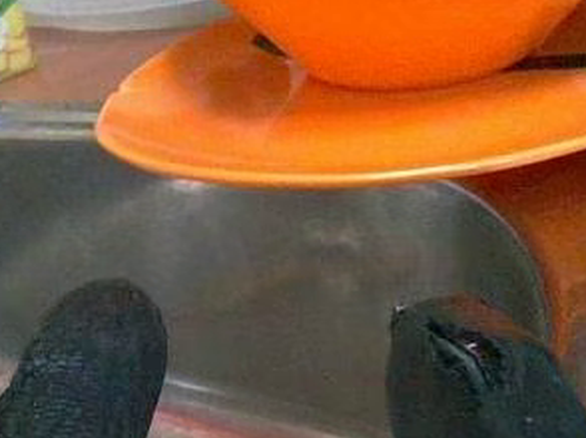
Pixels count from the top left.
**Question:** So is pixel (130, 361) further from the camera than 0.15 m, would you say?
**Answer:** No

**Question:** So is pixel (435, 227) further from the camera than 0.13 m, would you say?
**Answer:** Yes

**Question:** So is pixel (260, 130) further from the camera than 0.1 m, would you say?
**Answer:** Yes

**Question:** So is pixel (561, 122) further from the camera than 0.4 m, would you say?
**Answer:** No

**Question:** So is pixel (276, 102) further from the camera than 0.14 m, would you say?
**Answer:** Yes

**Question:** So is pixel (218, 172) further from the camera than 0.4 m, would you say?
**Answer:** No

